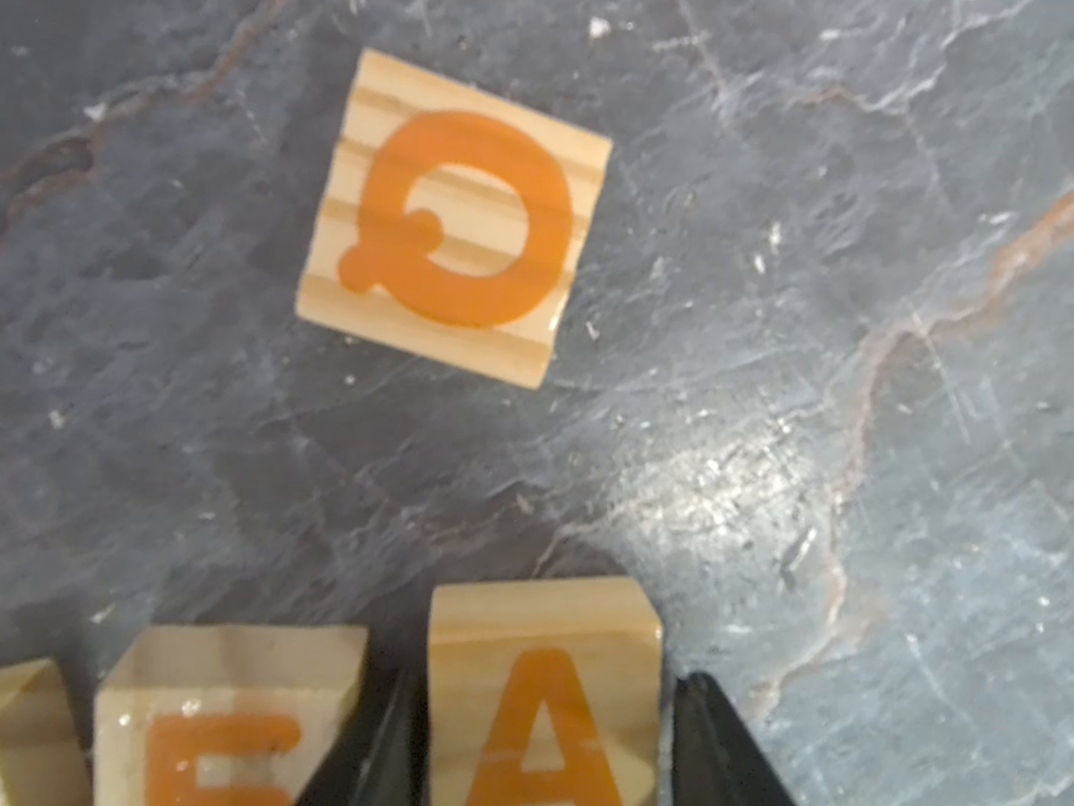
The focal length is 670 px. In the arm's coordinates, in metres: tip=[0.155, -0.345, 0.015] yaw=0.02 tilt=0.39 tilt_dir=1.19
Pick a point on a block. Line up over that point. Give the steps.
Block: at (543, 738)
Spot straight below the gripper: (541, 712)
Offset right in the picture ≈ -0.001 m
Offset up in the picture ≈ 0.004 m
Picture right, in the arm's axes = (cos(yaw), sin(yaw)) = (cos(0.02), sin(0.02)) = (1.000, 0.020)
Picture up, in the arm's axes = (-sin(yaw), cos(yaw)) = (-0.020, 1.000)
Move = offset right * picture right + offset up * picture up = -0.001 * (1.000, 0.020) + 0.004 * (-0.020, 1.000) = (-0.001, 0.004) m
Goal = tip + move = (0.155, -0.345) + (-0.001, 0.004) = (0.154, -0.341) m
Distance to move = sqrt((-0.001)^2 + 0.004^2) = 0.004 m
Lined up before the move (within 0.02 m)? 0.004 < 0.02, so yes
